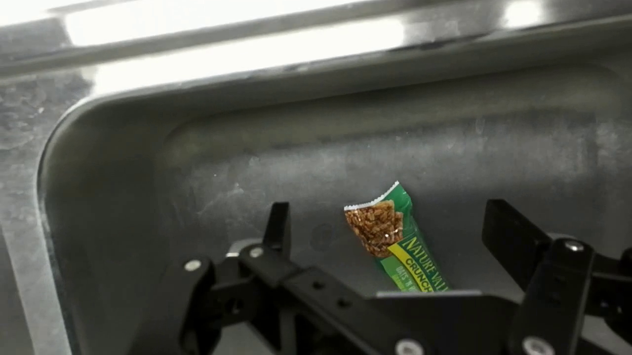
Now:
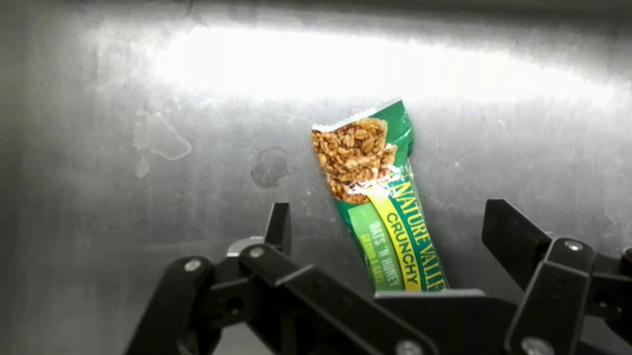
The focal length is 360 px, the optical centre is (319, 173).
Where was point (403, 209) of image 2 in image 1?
[415, 254]
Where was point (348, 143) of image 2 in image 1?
[371, 218]
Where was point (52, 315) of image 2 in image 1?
out of view
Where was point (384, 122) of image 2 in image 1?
[391, 201]
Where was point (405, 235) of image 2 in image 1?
[419, 270]
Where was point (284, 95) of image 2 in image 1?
[320, 190]
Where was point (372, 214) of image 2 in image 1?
[396, 262]
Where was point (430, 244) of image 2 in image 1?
[437, 272]
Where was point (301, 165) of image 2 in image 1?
[342, 234]
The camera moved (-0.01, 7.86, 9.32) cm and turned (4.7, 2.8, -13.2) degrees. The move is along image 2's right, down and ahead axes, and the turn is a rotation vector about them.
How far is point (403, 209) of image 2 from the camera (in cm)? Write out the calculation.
Match in image 1: (415, 254)
Lens distortion: small
Corrected for the turn = (415, 254) rotated by (-4.7, -2.8, 13.2) degrees = (374, 303)
Parallax in y = 303 - 209 = 94 px
Pixels from centre = 303 - 173 = 130 px
Depth = (focal length × move down - pixels from centre × move ahead) / parallax = (360 × 7.86 - 130 × 9.32) / 94 = (2829.6 - 1211.6) / 94 = 1618 / 94 = 17.2 cm
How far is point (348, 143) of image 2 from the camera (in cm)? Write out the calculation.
Match in image 1: (371, 218)
Lens distortion: small
Corrected for the turn = (371, 218) rotated by (-4.7, -2.8, 13.2) degrees = (339, 257)
Parallax in y = 257 - 143 = 114 px
Pixels from centre = 257 - 173 = 84 px
Depth = (focal length × move down - pixels from centre × move ahead) / parallax = (360 × 7.86 - 84 × 9.32) / 114 = (2829.6 - 782.88) / 114 = 2046.72 / 114 = 18.0 cm
